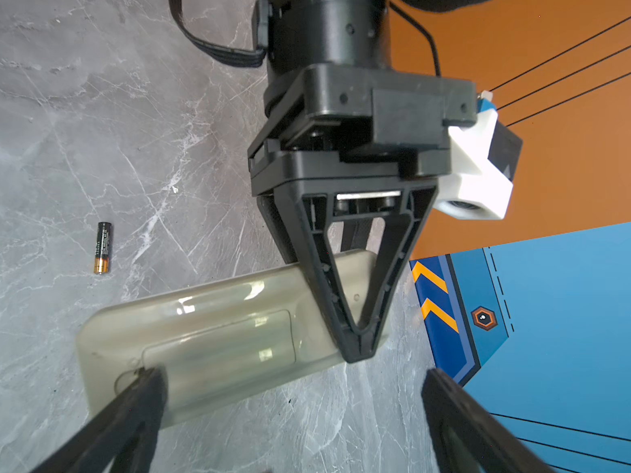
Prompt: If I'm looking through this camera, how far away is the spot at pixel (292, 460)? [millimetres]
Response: Maybe 335 millimetres.

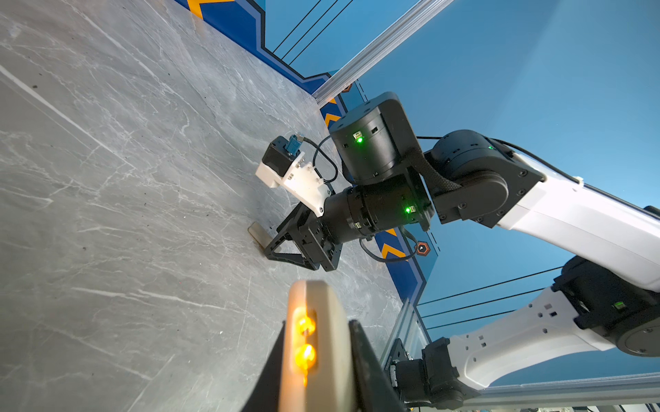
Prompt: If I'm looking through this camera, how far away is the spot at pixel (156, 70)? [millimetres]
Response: Maybe 309 millimetres.

